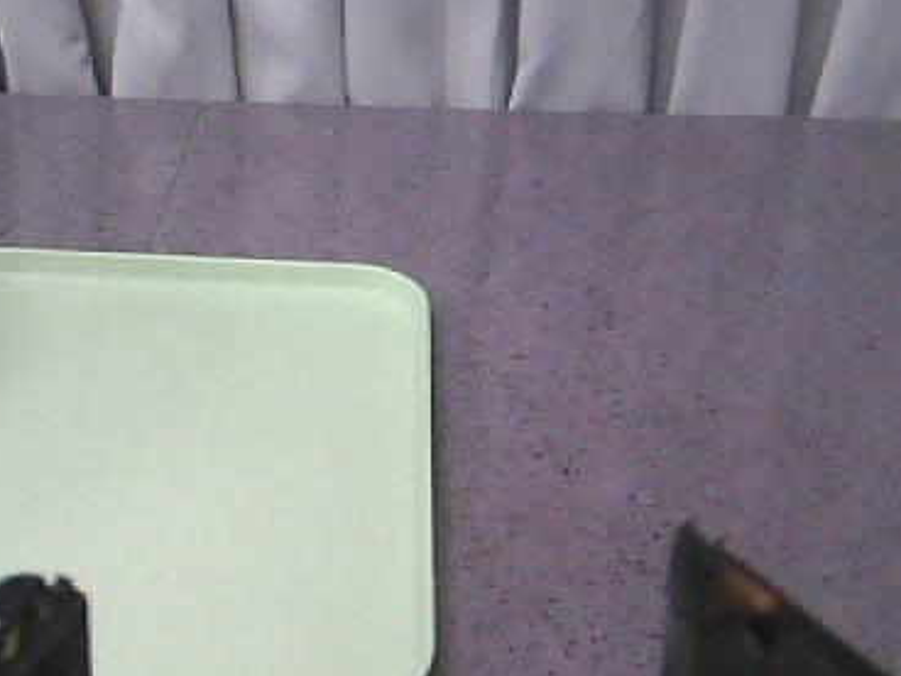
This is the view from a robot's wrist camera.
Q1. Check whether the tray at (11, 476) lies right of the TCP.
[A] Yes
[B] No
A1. [B]

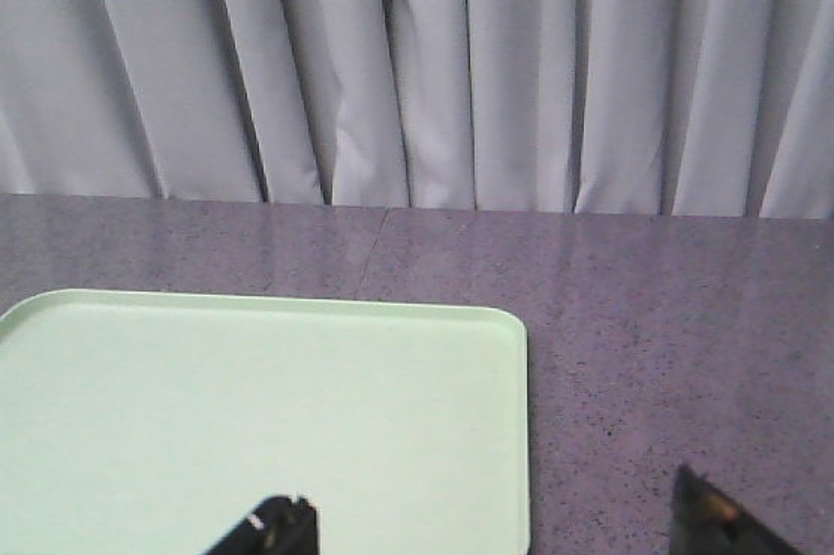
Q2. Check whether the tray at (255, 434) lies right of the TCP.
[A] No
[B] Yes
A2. [A]

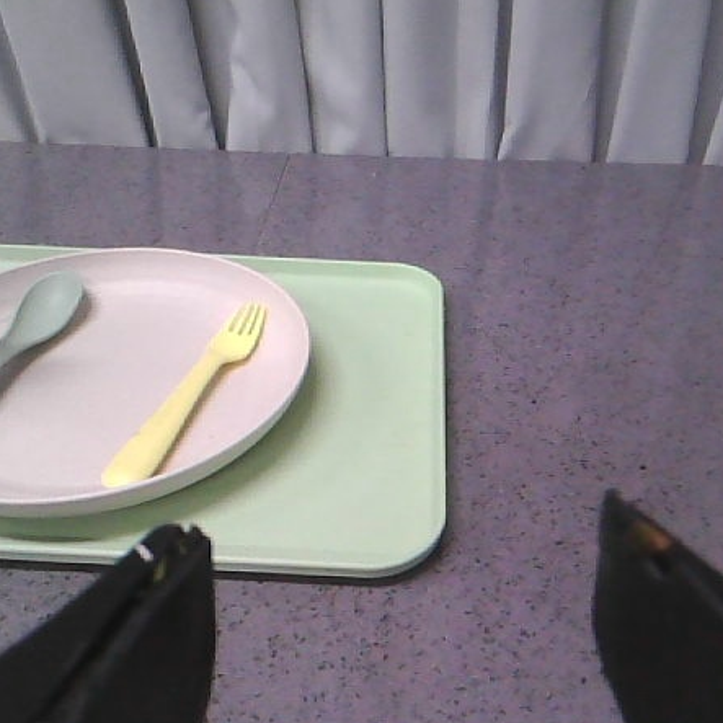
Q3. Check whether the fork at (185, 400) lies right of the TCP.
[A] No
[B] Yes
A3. [A]

